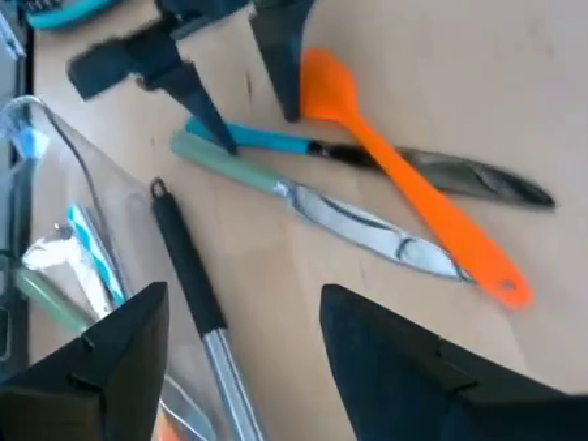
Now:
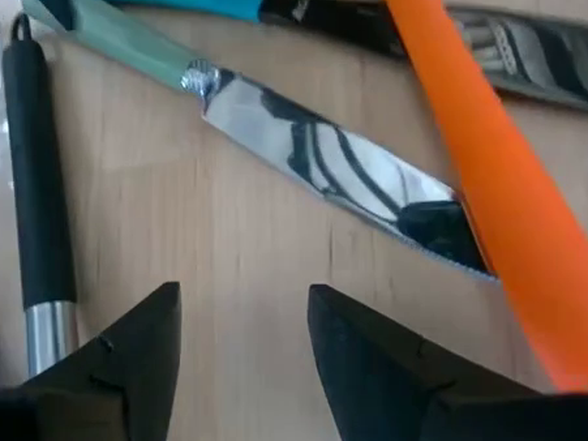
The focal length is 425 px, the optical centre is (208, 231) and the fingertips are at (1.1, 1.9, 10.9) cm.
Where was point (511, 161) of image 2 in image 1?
[456, 220]
